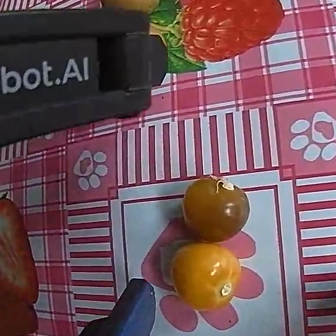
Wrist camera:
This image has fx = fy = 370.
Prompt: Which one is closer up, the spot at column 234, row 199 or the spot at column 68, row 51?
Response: the spot at column 68, row 51

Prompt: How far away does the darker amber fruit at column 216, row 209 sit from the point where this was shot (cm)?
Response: 11.7cm

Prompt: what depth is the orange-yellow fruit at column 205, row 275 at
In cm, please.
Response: 11.5cm

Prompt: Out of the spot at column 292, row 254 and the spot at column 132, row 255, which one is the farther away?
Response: the spot at column 132, row 255

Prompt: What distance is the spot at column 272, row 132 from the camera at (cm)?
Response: 13.2cm

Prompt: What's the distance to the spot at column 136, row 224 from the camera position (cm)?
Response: 15.1cm

